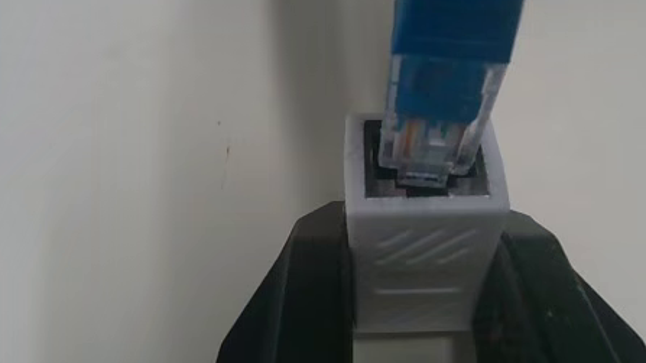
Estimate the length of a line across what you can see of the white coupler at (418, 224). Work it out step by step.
Real span ≈ 2.0 cm
Endpoints: (347, 224), (505, 224)
Span in the image = 505 - 347 = 158 px
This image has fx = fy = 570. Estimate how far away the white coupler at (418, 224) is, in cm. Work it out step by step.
Distance = focal length · real span / span in the image = 570 · 2.0 / 158 = 7.2 cm
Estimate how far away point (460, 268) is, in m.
0.080
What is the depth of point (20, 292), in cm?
10.2
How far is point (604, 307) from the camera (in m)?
0.069
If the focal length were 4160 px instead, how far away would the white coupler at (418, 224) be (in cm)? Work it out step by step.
Distance = focal length · real span / span in the image = 4160 · 2.0 / 158 = 52.7 cm
